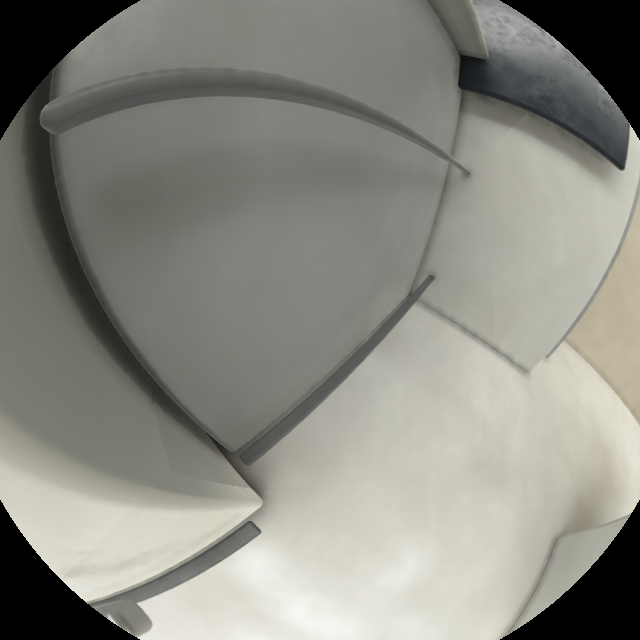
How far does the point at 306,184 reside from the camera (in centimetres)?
23.1

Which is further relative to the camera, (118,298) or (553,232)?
(553,232)

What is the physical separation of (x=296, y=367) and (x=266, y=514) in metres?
0.378

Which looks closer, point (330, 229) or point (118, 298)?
point (118, 298)

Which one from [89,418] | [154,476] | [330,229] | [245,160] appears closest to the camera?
[89,418]

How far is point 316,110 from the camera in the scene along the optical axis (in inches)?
6.66

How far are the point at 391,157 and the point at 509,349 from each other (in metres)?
0.941

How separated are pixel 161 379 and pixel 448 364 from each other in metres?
0.863

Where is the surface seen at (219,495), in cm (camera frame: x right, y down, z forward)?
(-11.6, 20.3, 18.0)

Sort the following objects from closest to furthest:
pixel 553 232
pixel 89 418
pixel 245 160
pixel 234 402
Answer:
pixel 89 418, pixel 245 160, pixel 234 402, pixel 553 232

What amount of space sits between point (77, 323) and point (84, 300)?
5.4 centimetres

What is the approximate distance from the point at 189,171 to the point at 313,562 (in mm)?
696

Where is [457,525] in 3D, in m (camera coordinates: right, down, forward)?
(0.370, 0.553, 0.324)

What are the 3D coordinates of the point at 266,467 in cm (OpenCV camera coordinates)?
(-13.4, 37.0, 45.8)

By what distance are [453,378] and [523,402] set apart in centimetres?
38.9

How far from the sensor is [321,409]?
593mm

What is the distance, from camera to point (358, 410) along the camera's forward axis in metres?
0.597

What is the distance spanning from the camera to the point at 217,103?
0.340ft

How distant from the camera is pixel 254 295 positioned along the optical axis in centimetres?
27.1

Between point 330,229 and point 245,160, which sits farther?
point 330,229

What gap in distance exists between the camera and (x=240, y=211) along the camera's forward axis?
0.627 ft

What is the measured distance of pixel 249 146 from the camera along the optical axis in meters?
0.153

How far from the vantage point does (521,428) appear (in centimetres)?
51.4
